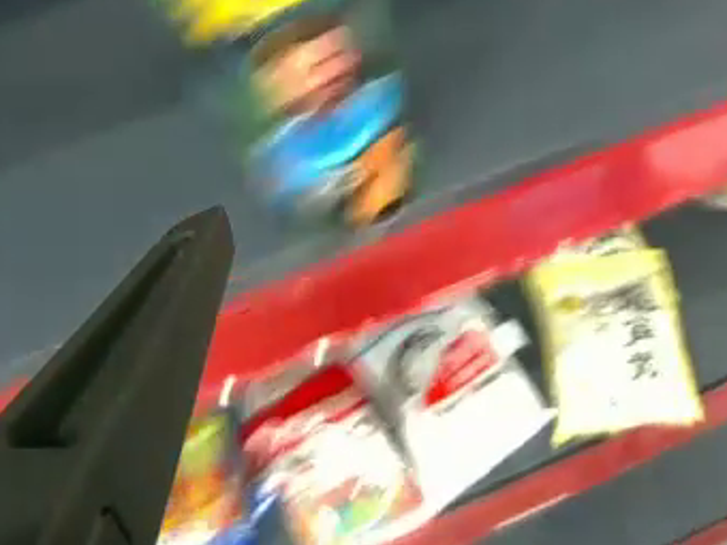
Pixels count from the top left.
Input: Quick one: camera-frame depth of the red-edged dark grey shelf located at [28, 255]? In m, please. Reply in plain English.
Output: The depth is 0.366 metres.
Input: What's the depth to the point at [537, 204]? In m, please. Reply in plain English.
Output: Close to 0.316 metres.
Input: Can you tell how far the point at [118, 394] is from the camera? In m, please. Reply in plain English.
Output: It's about 0.089 metres away.
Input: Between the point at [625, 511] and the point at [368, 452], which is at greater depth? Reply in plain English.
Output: The point at [625, 511] sits farther back.
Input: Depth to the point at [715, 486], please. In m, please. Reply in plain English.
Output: It's roughly 0.951 metres from the lens.
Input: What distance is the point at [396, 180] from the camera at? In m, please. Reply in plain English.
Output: Roughly 0.297 metres.
